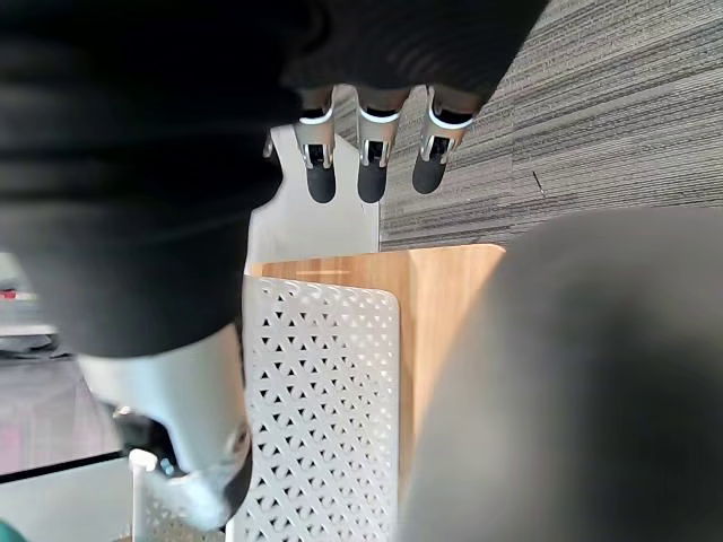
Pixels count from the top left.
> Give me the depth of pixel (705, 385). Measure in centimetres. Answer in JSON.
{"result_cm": 12.3}
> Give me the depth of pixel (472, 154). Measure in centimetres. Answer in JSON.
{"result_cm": 86.6}
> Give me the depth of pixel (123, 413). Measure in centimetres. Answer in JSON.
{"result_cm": 6.5}
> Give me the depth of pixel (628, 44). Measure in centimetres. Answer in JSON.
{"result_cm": 62.8}
